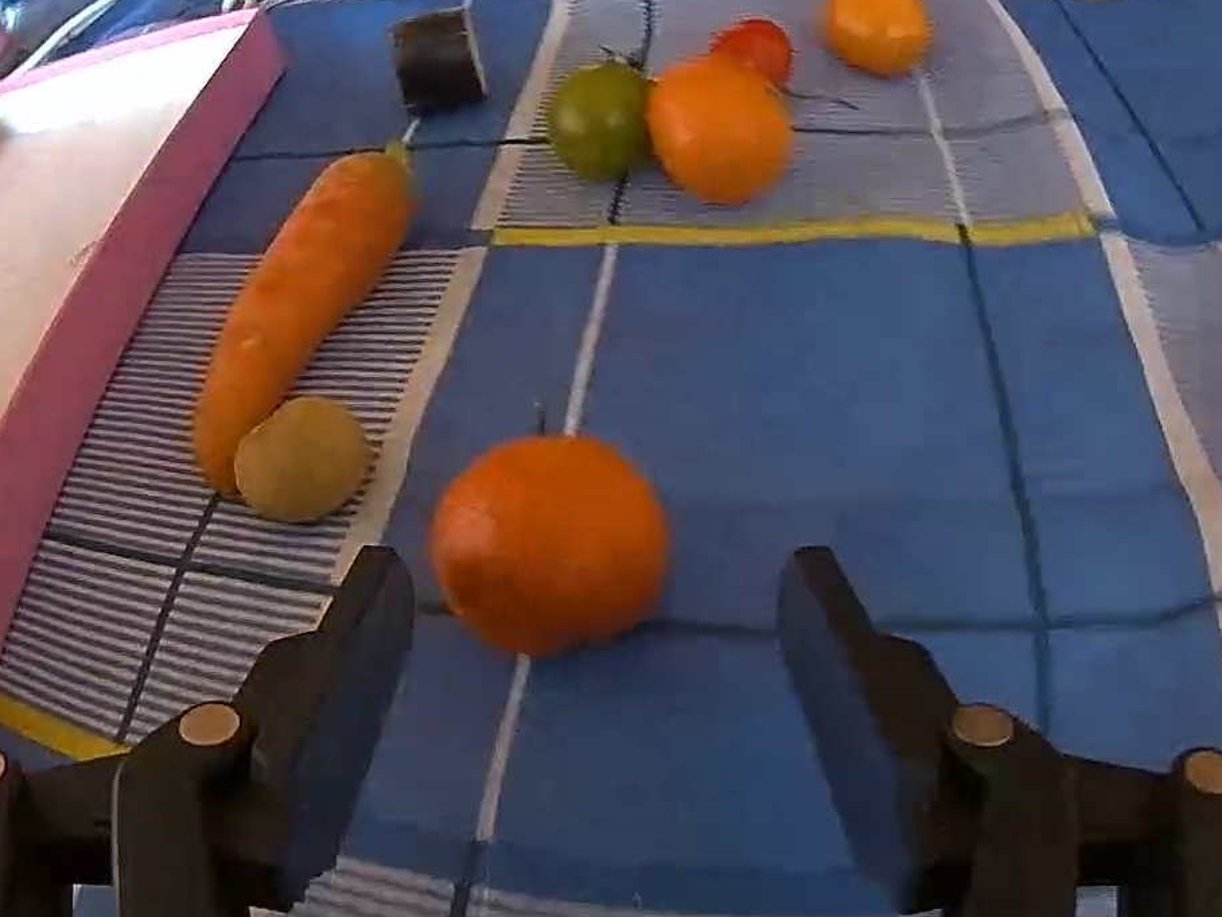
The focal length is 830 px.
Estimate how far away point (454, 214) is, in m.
0.24
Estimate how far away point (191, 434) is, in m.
0.19
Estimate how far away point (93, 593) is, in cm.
15.8
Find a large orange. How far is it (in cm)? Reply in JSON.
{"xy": [552, 540], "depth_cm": 11.9}
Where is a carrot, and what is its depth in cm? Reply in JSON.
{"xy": [307, 309], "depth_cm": 19.3}
